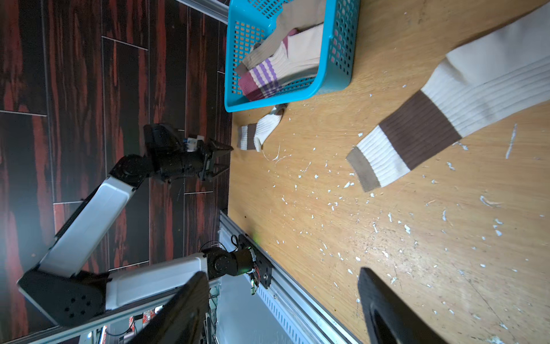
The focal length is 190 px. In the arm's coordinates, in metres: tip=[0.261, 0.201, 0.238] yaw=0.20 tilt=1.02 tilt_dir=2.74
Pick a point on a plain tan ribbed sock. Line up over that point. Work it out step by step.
Plain tan ribbed sock: pixel (302, 13)
Spot straight below the gripper: (434, 221)
Error right in the picture ~ -0.180 m
Error up in the picture ~ 0.339 m
Picture right, in the arm's axes = (cos(yaw), sin(yaw)) = (cos(0.20), sin(0.20)) = (0.980, 0.199)
Picture up, in the arm's axes = (-sin(yaw), cos(yaw)) = (-0.199, 0.980)
Move = error right * picture right + error up * picture up = -0.180 * (0.980, 0.199) + 0.339 * (-0.199, 0.980) = (-0.244, 0.296) m
Goal = tip + move = (0.261, 0.201) + (-0.244, 0.296) = (0.017, 0.497) m
Length of the move = sqrt((-0.244)**2 + 0.296**2) = 0.384 m
Lined up before moving (within 0.02 m)? 0.384 >= 0.02, so no
